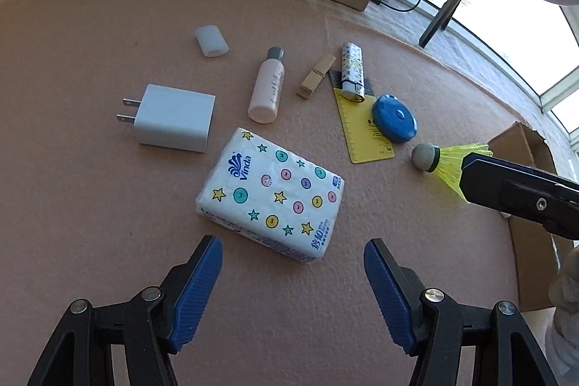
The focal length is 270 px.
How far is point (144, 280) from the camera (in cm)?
12.3
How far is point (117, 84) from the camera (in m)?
0.16
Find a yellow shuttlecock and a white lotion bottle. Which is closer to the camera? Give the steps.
Yellow shuttlecock: at (443, 161), depth ≈ 21.8 cm
White lotion bottle: at (264, 104), depth ≈ 17.7 cm
Comparison: 17.7 < 21.8
Closer: white lotion bottle
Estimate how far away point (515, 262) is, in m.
0.25
